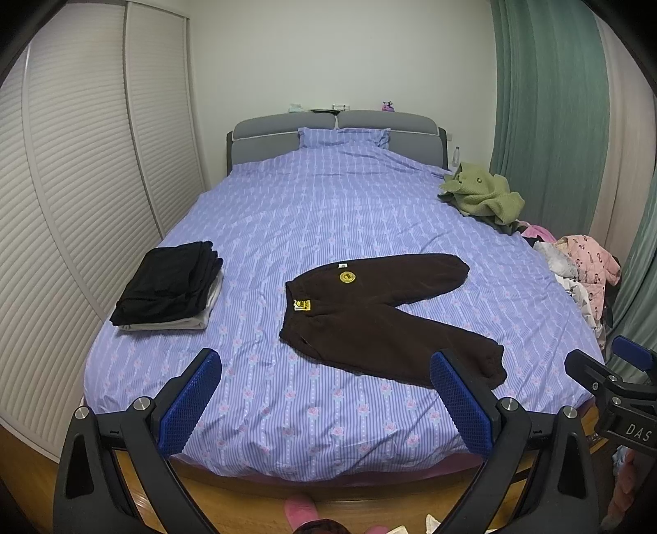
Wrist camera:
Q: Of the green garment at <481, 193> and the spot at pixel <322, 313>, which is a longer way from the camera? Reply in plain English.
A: The green garment at <481, 193>.
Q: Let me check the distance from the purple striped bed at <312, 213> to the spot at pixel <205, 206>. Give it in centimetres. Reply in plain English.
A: It's about 64.6 centimeters.
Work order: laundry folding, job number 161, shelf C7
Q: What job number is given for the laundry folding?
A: The job number is 161.
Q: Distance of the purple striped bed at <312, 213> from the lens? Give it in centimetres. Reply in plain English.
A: Roughly 101.0 centimeters.
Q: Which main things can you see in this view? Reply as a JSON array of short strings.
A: ["bed with striped bedding", "pillow", "grey headboard", "dark brown pants", "stack of folded clothes", "green garment", "pile of clothes", "white wardrobe doors", "curtains", "wooden floor", "gripper jaws with blue pads"]
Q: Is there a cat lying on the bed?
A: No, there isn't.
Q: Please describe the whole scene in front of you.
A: A bedroom with a large bed covered in striped, flowered bedding, with dark brown pants spread out on it and a folded stack of clothes to the left. A green garment lies near the right edge, next to a pile of other clothes, with white wardrobe doors on the left and green and beige curtains on the right. Black gripper jaws with blue pads reach in from the bottom of the view.
